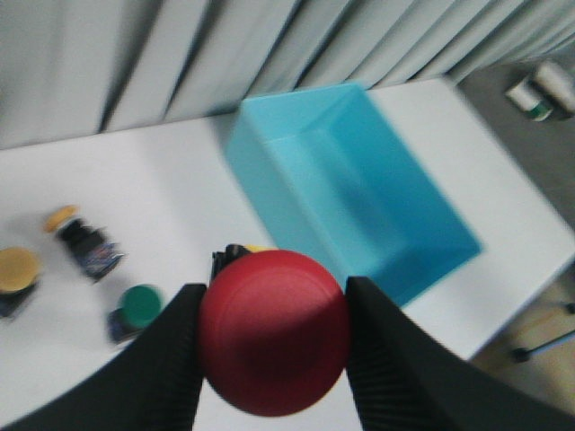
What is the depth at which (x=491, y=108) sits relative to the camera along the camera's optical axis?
3.703 feet

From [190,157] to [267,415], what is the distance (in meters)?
0.529

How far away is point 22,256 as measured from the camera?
372 millimetres

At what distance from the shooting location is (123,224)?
51.0 cm

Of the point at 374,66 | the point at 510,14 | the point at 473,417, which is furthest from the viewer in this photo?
the point at 510,14

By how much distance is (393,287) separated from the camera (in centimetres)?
63.4

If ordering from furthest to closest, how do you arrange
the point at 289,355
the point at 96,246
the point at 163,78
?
the point at 163,78, the point at 96,246, the point at 289,355

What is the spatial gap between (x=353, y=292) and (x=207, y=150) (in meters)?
0.535

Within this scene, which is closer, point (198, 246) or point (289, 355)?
point (289, 355)

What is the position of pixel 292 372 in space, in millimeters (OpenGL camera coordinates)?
(1, -39, -97)

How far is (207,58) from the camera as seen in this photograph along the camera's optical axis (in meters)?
0.526

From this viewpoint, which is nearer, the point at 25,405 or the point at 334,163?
the point at 25,405

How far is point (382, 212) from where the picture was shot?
0.710 m

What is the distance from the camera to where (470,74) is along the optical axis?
46.07 inches

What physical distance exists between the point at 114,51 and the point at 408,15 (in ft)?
1.548

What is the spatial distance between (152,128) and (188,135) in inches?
1.91

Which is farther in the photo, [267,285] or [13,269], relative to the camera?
[13,269]

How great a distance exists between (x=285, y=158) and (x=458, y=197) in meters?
0.377

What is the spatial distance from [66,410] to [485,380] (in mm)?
63

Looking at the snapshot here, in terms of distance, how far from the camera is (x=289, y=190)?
1.709 feet

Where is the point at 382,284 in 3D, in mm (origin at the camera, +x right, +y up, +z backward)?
(135, -126, -628)

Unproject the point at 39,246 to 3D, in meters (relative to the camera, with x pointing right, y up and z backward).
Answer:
(-0.254, -0.052, -0.457)

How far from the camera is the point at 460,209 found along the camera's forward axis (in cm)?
82.2
